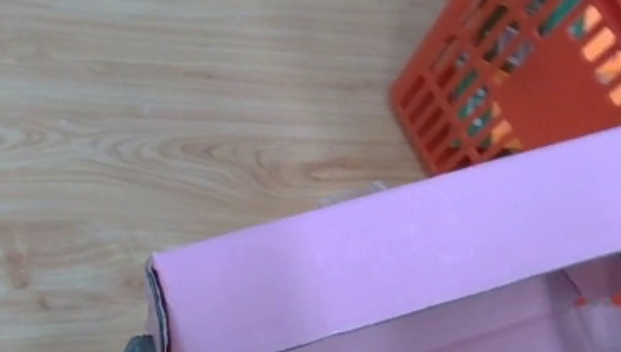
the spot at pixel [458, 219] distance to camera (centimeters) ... 13.0
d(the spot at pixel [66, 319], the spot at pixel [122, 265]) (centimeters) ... 5.6
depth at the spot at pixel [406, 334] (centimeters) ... 19.6
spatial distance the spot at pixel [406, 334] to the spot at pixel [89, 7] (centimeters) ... 45.1
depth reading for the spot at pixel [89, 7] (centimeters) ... 56.0
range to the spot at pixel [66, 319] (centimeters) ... 44.7
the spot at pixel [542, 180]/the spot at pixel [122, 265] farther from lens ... spot at pixel [122, 265]
